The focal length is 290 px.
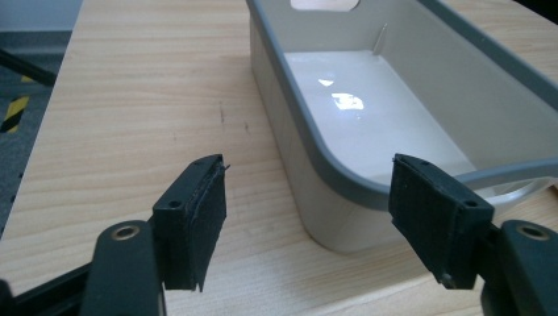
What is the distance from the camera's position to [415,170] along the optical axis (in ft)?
0.284

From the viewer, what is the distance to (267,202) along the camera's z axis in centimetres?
21.9

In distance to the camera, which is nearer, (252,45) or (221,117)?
(221,117)

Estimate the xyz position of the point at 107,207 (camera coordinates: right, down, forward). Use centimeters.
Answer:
(-12.1, 3.5, 20.0)

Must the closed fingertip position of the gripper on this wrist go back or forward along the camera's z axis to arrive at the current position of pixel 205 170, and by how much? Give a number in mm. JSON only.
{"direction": "back", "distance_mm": 28}

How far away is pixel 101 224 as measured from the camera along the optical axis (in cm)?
19.2

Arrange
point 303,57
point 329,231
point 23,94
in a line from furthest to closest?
point 23,94, point 303,57, point 329,231

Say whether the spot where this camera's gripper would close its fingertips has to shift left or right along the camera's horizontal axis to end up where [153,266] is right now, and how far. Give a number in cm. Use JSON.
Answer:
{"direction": "left", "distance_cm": 3.4}

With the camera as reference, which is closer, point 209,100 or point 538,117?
point 538,117

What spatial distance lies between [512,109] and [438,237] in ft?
0.717

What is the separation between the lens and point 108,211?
19.9 cm

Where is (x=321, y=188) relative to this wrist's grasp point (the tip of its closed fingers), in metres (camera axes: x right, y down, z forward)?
(0.014, 0.009, 0.042)

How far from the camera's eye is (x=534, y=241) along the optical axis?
0.195 ft

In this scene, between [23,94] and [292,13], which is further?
[23,94]

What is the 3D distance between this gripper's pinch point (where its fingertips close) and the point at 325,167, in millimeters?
25

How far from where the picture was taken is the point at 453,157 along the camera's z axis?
0.270 meters

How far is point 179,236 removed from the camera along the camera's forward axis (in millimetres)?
68

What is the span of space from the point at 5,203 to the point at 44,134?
0.948m

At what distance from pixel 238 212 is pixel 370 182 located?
111 millimetres

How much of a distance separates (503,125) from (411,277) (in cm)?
15.0

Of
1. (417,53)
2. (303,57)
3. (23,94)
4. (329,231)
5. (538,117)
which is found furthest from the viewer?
(23,94)

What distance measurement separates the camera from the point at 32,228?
0.607 feet

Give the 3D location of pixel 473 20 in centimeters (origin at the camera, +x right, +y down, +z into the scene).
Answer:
(34.4, -24.5, 50.3)

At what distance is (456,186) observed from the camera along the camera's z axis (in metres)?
0.076

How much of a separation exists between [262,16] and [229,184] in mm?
134

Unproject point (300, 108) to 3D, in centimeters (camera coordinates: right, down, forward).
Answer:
(1.2, -2.7, 15.5)

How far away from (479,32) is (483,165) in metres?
0.117
